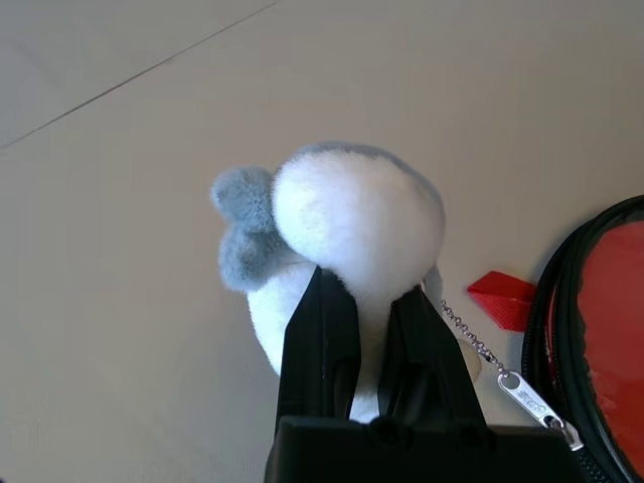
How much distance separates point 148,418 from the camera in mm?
178

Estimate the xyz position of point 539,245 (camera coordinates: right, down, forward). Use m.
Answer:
(0.109, 0.001, 0.199)

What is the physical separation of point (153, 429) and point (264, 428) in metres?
0.050

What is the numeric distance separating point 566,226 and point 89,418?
24.9 centimetres

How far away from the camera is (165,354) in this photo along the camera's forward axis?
19.1cm

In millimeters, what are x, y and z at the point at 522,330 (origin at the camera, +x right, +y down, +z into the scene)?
(91, 40, 180)

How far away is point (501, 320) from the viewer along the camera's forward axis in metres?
0.183

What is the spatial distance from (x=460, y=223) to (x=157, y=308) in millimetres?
162

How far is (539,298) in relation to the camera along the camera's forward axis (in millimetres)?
181

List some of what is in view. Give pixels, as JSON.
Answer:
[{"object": "white fluffy plush toy", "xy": [353, 211]}]

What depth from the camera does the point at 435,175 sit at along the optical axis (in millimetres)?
222

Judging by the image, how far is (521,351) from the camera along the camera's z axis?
17.7cm

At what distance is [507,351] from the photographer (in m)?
0.177

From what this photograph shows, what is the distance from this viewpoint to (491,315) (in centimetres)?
18.4
